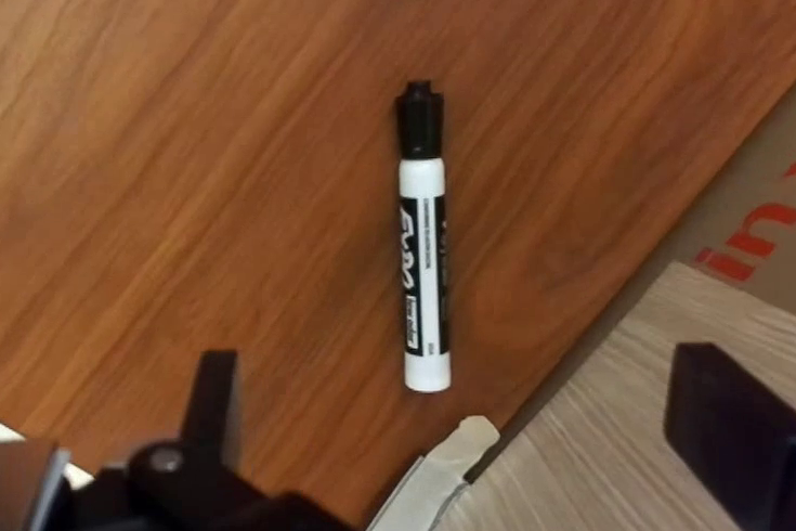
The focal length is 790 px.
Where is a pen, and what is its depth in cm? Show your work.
Position in the image: (427, 249)
Endpoints: (419, 80), (427, 393)
Apparent size = sqrt((427 - 419)**2 + (393 - 80)**2) = 313 px
True size ~ 11.9 cm
Depth = focal length * true size / apparent size = 790 * 11.9 / 313 = 30.0 cm
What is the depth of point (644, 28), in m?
0.293
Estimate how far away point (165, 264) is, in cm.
30.2
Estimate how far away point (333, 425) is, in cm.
32.8
